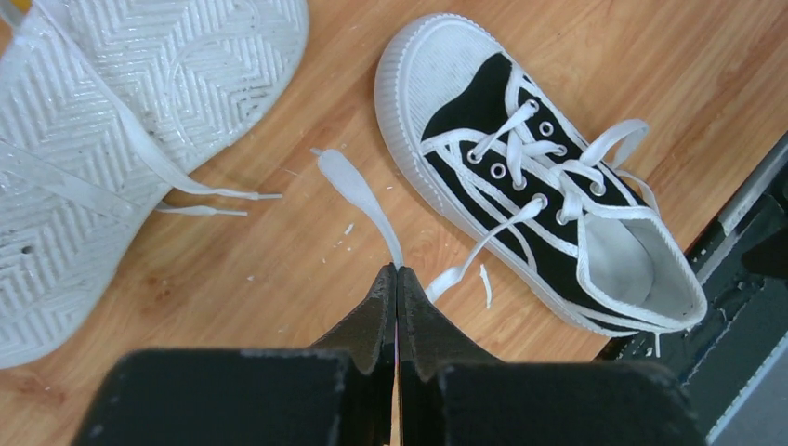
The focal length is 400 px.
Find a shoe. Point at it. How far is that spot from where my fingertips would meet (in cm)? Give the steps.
Where the fingertips would meet: at (397, 274), depth ≈ 14.9 cm
Shoe: at (496, 160), depth ≈ 22.6 cm
Forward = object depth - fingertip depth = 22.6 - 14.9 = 7.7 cm
Right of the fingertips ≈ 5.5 cm
Down from the fingertips ≈ -5.5 cm
Total distance = sqrt(forward^2 + right^2 + down^2) = sqrt(7.7^2 + 5.5^2 + (-5.5)^2) = 10.9 cm
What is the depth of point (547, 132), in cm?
22.8
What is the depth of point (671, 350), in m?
0.33
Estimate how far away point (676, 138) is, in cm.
31.0
